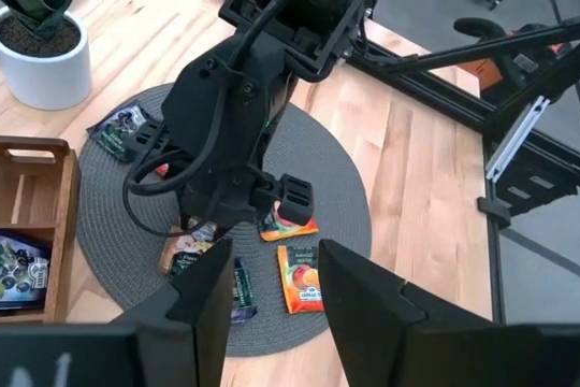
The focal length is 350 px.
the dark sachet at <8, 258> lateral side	left
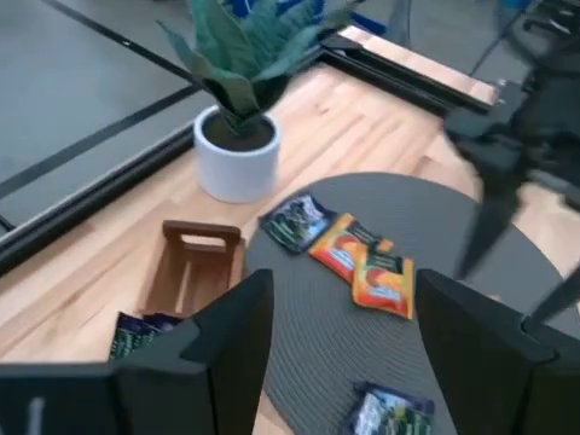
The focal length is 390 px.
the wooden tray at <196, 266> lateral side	left
